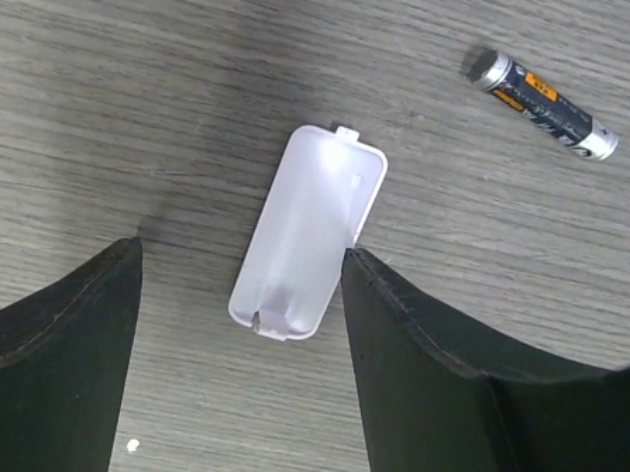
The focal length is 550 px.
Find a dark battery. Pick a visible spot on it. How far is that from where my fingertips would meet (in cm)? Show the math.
Where the fingertips would meet: at (239, 257), depth ≈ 14.9 cm
Dark battery: at (540, 106), depth ≈ 13.8 cm
Forward = object depth - fingertip depth = 13.8 - 14.9 = -1.1 cm
Right of the fingertips ≈ 7.6 cm
Down from the fingertips ≈ -3.9 cm
Distance = sqrt(forward^2 + right^2 + down^2) = sqrt((-1.1)^2 + 7.6^2 + (-3.9)^2) = 8.6 cm
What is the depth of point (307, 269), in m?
0.158
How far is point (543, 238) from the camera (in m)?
0.159
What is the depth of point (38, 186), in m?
0.148
